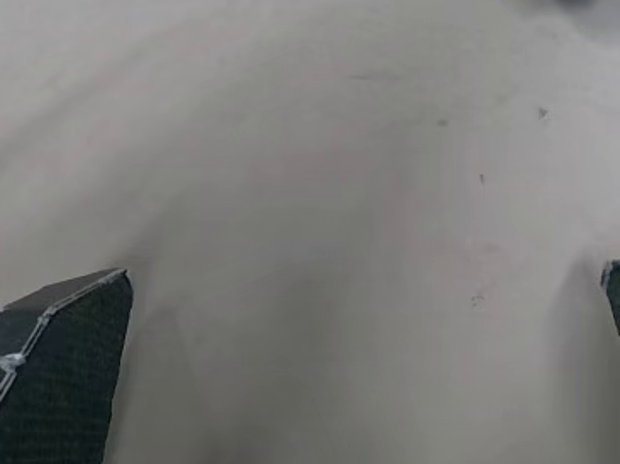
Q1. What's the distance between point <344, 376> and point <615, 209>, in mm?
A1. The distance is about 58 mm.

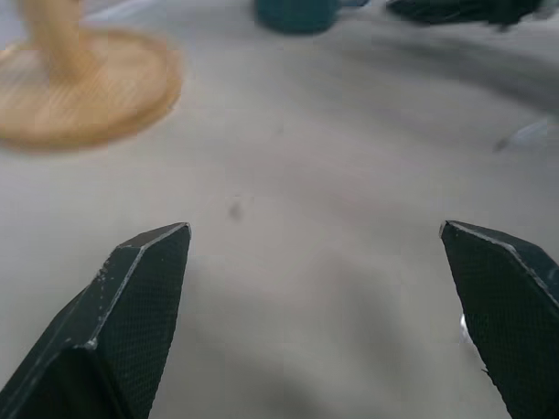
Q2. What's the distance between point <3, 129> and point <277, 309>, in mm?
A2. The distance is about 174 mm.

